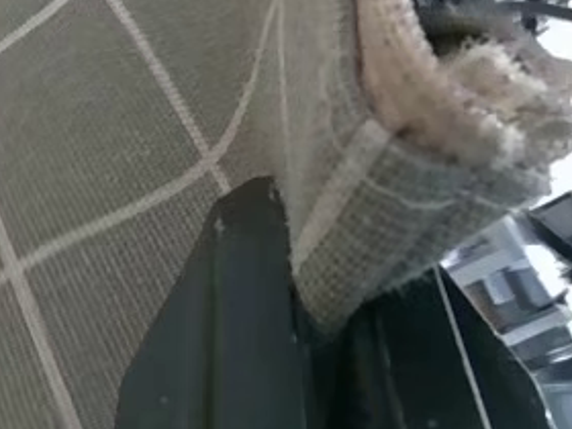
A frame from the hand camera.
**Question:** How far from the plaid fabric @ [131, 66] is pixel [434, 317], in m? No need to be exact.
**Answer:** 0.07 metres

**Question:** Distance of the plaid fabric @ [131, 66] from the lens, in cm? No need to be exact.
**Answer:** 12 centimetres

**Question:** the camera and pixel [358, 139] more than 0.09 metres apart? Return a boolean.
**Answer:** false

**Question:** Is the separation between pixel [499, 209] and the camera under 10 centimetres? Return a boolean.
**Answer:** true

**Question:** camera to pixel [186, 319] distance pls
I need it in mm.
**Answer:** 66 millimetres

